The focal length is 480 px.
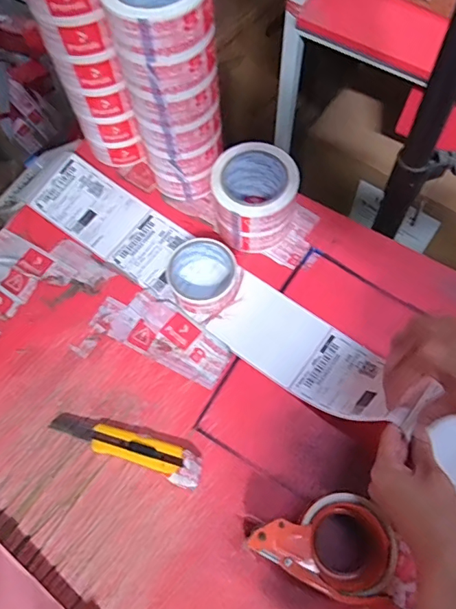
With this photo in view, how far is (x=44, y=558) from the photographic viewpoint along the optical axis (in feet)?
1.727

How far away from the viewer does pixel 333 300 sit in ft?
2.041

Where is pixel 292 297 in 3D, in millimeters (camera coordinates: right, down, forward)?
(85, -9, 625)

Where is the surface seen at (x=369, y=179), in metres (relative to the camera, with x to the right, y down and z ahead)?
(0.334, -0.296, 1.125)

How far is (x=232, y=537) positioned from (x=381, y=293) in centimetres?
35.0

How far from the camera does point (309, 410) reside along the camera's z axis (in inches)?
22.28

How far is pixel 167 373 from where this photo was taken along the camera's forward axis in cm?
59.8

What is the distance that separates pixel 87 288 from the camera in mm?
643

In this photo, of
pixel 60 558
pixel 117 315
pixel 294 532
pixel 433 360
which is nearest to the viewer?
pixel 433 360

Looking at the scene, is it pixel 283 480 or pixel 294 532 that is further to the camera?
pixel 283 480

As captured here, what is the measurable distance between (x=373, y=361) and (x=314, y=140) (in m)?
0.721

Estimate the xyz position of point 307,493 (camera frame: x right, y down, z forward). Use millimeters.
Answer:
(89, 213, 535)

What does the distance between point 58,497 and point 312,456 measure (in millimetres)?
295

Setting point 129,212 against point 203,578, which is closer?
point 203,578

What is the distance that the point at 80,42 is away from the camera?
521 mm

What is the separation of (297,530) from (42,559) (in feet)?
0.935

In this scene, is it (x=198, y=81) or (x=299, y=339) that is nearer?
(x=198, y=81)

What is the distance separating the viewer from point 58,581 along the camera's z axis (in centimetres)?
51.4

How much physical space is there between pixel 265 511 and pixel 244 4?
1.152m

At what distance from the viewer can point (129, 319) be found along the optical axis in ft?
2.054

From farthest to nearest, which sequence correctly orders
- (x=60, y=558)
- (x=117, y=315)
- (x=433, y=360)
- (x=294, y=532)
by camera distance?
(x=117, y=315) → (x=60, y=558) → (x=294, y=532) → (x=433, y=360)

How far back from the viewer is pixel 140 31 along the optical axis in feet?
1.451

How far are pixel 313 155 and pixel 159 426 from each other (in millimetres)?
863
